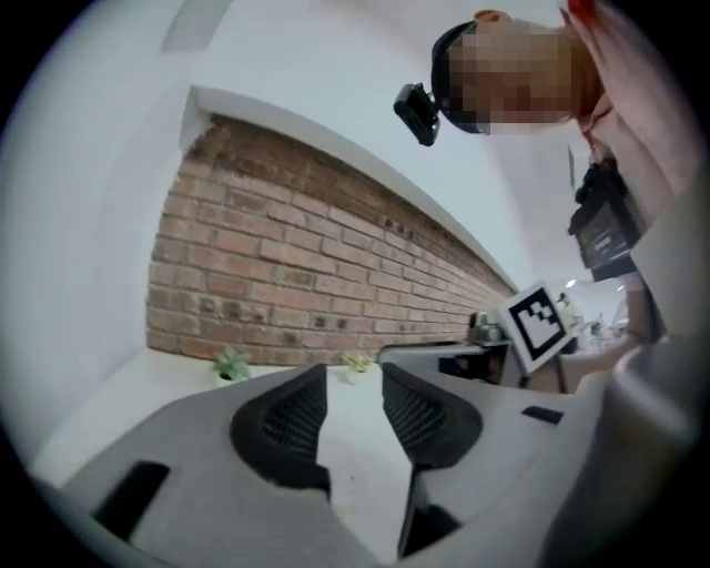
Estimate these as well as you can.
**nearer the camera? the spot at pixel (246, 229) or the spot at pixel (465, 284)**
The spot at pixel (246, 229) is the nearer one.

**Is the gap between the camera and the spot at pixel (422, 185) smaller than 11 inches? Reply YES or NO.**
NO

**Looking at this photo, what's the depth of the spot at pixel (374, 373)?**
Its depth is about 20.9 inches.

